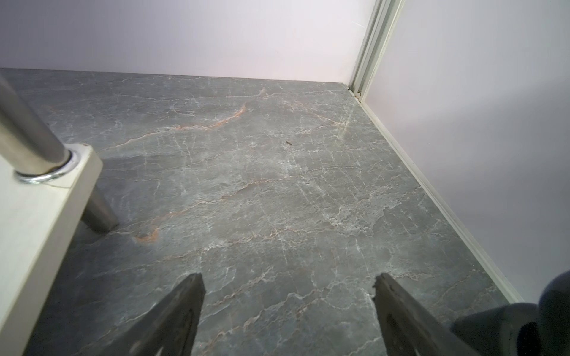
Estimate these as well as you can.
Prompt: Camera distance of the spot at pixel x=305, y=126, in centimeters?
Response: 31.5cm

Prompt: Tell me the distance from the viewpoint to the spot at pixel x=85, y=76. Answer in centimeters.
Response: 32.8cm

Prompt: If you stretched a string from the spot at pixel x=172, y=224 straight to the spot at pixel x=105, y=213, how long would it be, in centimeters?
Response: 5.1cm

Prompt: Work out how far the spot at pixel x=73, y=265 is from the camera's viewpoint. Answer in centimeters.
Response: 15.4cm

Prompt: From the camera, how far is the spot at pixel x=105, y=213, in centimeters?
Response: 16.5cm

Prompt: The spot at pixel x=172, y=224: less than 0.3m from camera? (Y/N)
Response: Y

